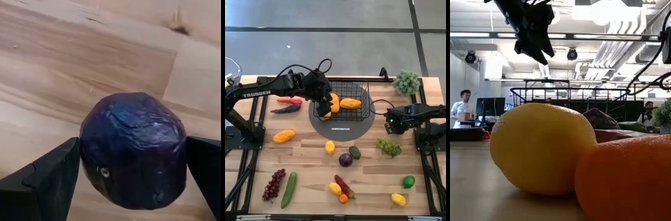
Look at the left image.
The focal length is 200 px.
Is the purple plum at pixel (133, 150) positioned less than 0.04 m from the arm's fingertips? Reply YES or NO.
YES
